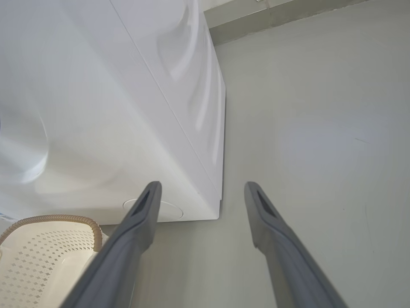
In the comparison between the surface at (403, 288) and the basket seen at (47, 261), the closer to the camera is the surface at (403, 288).
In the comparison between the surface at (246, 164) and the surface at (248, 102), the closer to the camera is the surface at (246, 164).
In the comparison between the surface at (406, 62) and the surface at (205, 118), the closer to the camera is the surface at (205, 118).
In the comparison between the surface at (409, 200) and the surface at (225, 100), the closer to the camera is the surface at (409, 200).
